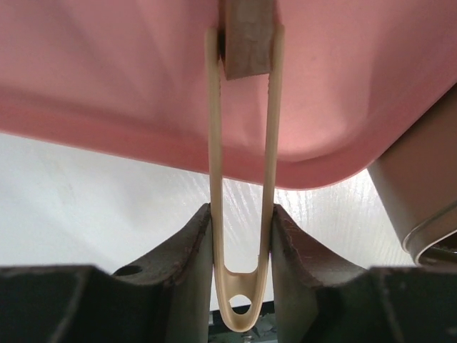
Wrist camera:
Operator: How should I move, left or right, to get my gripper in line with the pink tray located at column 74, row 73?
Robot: Left, as far as I can tell.
